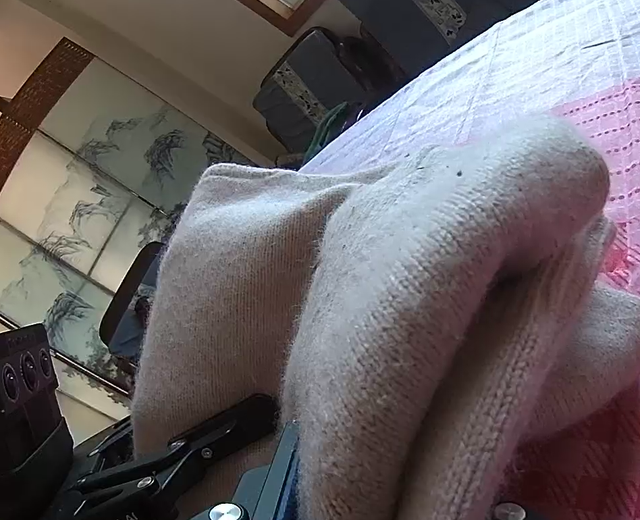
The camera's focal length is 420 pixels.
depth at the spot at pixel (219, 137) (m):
2.077
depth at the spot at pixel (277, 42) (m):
1.627
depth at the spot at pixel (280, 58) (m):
1.690
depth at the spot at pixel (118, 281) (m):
1.943
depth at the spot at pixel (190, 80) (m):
1.994
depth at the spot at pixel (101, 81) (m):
1.817
